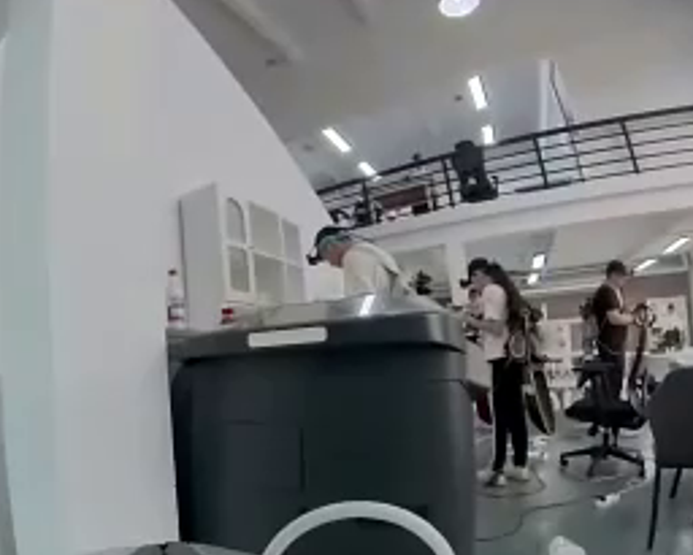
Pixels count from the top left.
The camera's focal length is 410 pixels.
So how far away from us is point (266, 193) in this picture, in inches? I'd estimate 118.9 inches.
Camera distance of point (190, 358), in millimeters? About 740 millimeters from the camera.
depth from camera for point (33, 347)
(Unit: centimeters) Roughly 48.0 centimeters from the viewpoint.
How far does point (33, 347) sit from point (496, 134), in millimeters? Close to 6841 millimeters.
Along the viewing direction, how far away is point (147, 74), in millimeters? About 777 millimeters.
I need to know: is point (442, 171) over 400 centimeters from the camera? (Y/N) Y.
